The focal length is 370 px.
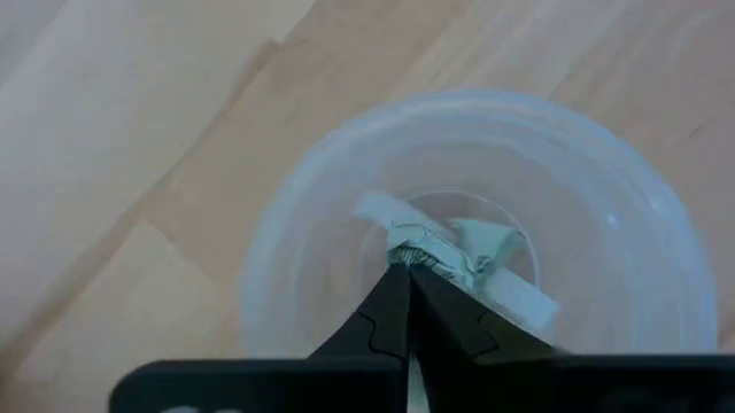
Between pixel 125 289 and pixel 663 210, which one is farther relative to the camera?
pixel 125 289

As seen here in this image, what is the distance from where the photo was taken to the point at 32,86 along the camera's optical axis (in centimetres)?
16.3

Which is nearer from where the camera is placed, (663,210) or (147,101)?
(663,210)

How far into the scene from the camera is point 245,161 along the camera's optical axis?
149 millimetres

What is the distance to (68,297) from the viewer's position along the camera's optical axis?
0.159m

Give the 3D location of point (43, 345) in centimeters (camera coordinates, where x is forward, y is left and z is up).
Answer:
(16.0, 14.3, -5.9)

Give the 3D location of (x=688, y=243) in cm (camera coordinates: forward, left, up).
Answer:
(12.5, -10.9, -1.1)

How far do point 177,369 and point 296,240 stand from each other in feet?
0.364

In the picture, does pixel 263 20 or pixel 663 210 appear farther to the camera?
pixel 263 20

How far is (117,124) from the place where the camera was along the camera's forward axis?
0.516 ft

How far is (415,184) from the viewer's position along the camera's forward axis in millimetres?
141

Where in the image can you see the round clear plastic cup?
(482,240)

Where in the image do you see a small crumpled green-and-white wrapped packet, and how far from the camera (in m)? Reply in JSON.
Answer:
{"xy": [431, 252], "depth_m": 0.113}

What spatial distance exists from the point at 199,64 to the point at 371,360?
0.156m

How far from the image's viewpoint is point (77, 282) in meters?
0.159

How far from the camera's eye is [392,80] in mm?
141

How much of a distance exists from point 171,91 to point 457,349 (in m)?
0.152

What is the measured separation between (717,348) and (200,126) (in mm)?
206

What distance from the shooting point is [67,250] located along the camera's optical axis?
15.9 centimetres
